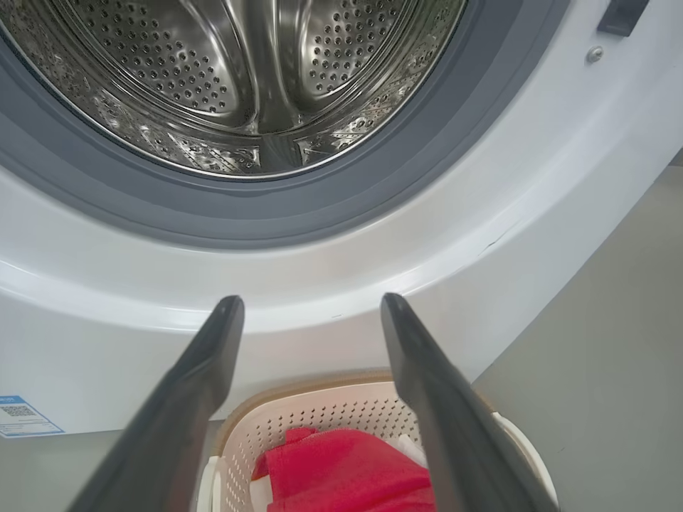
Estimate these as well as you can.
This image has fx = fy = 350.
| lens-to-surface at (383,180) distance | 24.0 cm |
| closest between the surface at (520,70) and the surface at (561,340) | The surface at (520,70) |
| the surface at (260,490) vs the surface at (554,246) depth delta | 5.0 cm |
